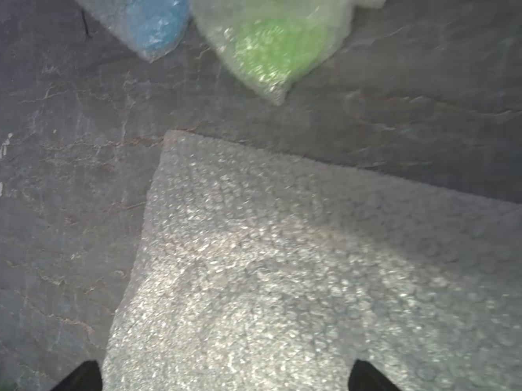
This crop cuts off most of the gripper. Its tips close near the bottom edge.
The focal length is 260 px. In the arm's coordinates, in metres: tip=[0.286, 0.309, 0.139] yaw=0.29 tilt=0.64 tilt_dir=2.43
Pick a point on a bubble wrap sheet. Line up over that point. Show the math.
Bubble wrap sheet: at (293, 305)
Spot straight below the gripper: (282, 306)
Offset right in the picture ≈ 0.008 m
Offset up in the picture ≈ 0.002 m
Picture right, in the arm's axes = (cos(yaw), sin(yaw)) = (cos(0.29), sin(0.29)) = (0.958, 0.286)
Picture up, in the arm's axes = (-sin(yaw), cos(yaw)) = (-0.286, 0.958)
Move = offset right × picture right + offset up × picture up = 0.008 × (0.958, 0.286) + 0.002 × (-0.286, 0.958) = (0.007, 0.004) m
Target = tip + move = (0.286, 0.309) + (0.007, 0.004) = (0.293, 0.313) m
Distance to move = √(0.007² + 0.004²) = 0.008 m
Lined up to begin with (within 0.02 m)? 0.008 < 0.02, so yes
